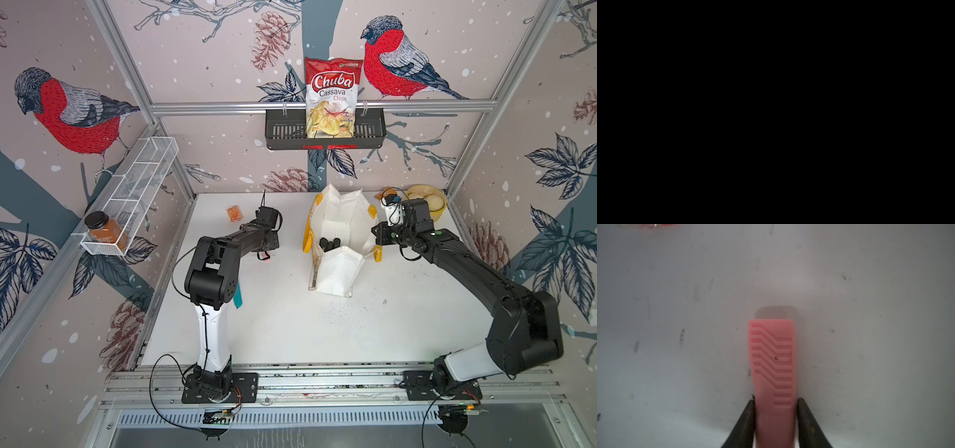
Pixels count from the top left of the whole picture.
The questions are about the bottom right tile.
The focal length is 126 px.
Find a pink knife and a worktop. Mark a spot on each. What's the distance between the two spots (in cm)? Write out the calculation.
Pink knife: pixel (771, 359), depth ~ 8.3 cm
Worktop: pixel (674, 321), depth ~ 10.3 cm
Difference across the image ~ 8.4 cm
Depth difference = 10.3 - 8.3 = 2.0 cm
Distance = sqrt(difference across the image**2 + depth difference**2) = sqrt(8.4**2 + 2.0**2) = 8.6 cm
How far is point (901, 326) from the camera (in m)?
0.097
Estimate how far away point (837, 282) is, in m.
0.101
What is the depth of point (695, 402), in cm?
10.0
